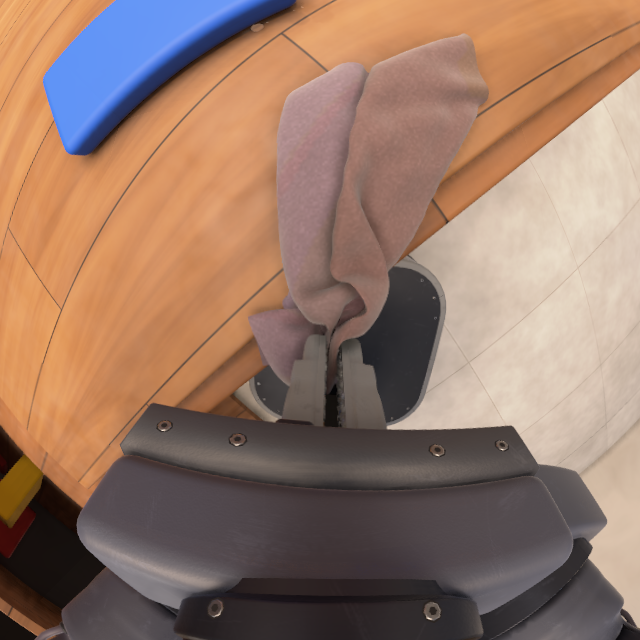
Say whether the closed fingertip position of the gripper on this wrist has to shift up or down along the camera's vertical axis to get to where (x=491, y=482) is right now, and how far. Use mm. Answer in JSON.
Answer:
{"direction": "down", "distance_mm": 22}

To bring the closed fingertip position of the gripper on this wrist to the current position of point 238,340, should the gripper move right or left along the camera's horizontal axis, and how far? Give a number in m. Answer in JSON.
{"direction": "left", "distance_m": 0.059}

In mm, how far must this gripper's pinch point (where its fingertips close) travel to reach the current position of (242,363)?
77

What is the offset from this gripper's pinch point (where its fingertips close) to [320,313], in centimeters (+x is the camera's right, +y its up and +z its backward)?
(-0.6, 2.1, 1.8)

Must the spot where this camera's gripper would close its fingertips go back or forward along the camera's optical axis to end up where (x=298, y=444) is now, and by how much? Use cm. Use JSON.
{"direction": "back", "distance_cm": 9.5}

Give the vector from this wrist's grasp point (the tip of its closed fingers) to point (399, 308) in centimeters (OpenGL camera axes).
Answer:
(17.5, 4.4, -49.5)

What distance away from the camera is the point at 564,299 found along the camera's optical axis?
34.48 inches

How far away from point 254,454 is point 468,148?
17.7 cm

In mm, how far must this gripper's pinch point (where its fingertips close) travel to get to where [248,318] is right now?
52

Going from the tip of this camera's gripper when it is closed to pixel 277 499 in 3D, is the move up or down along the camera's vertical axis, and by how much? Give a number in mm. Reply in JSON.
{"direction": "down", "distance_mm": 18}

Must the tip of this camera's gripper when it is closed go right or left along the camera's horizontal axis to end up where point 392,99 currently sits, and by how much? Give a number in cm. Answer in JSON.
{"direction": "right", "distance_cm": 2.9}

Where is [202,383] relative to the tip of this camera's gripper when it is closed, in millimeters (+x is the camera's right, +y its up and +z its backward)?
(-99, -32, -52)

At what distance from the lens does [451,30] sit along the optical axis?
0.102 metres

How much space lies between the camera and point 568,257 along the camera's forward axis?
0.814 metres

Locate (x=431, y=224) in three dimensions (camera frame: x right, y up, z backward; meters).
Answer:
(0.068, 0.058, -0.165)

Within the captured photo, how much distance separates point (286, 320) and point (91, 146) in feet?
0.572

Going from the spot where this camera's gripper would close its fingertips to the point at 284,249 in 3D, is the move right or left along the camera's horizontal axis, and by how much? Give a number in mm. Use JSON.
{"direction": "left", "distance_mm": 24}

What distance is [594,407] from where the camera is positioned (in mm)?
1082

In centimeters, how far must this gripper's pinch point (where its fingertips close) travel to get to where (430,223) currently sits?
9.8

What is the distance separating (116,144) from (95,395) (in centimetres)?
21.3
